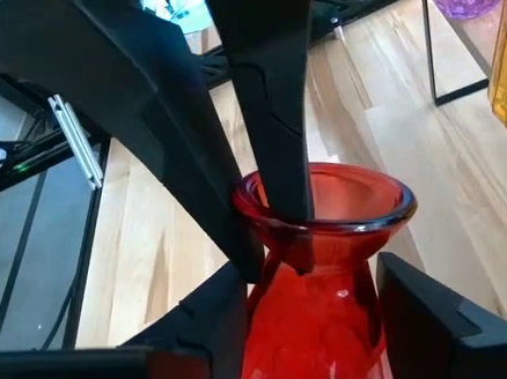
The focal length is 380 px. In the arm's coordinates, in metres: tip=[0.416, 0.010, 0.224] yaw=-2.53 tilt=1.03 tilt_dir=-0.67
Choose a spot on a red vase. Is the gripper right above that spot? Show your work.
Red vase: at (320, 336)
Going straight down, the gripper lands at: (311, 273)
Error right in the picture ~ 0.004 m
Error up in the picture ~ -0.021 m
Picture right, in the arm's axes = (cos(yaw), sin(yaw)) = (cos(-2.53), sin(-2.53)) = (-0.819, -0.574)
Picture up, in the arm's axes = (-sin(yaw), cos(yaw)) = (0.574, -0.819)
Move = error right * picture right + error up * picture up = 0.004 * (-0.819, -0.574) + (-0.021) * (0.574, -0.819) = (-0.015, 0.015) m
Goal = tip + move = (0.416, 0.010) + (-0.015, 0.015) = (0.401, 0.025) m
Length of the move = sqrt((-0.015)**2 + 0.015**2) = 0.021 m
Lined up (within 0.02 m)? 0.021 >= 0.02, so no
